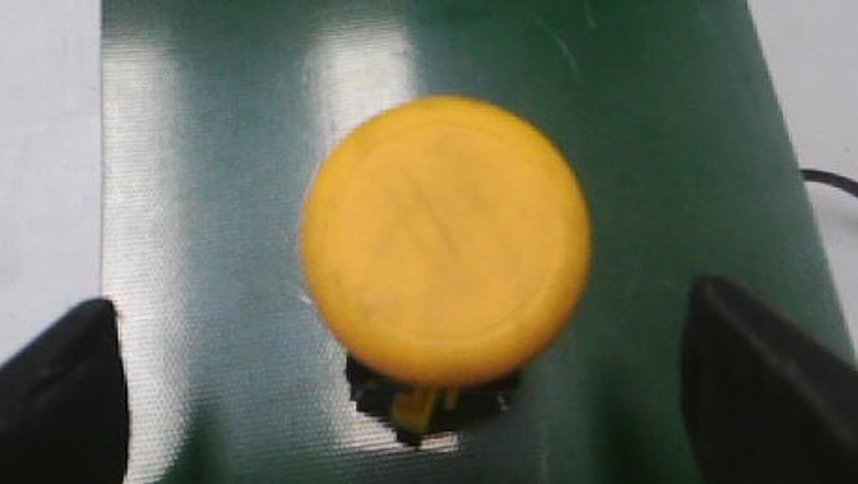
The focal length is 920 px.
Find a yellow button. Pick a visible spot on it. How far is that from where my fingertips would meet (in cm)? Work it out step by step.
Where the fingertips would meet: pixel (420, 361), depth: about 11.7 cm
Yellow button: pixel (446, 222), depth: about 8.3 cm
Ahead = object depth - fingertip depth = 8.3 - 11.7 = -3.4 cm
Right of the fingertips: about 0.1 cm
Down from the fingertips: about -2.2 cm
Straight-line distance = sqrt(ahead^2 + right^2 + down^2) = sqrt((-3.4)^2 + 0.1^2 + (-2.2)^2) = 4.1 cm
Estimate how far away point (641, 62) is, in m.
0.207
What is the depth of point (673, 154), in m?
0.199
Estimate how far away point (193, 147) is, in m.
0.200
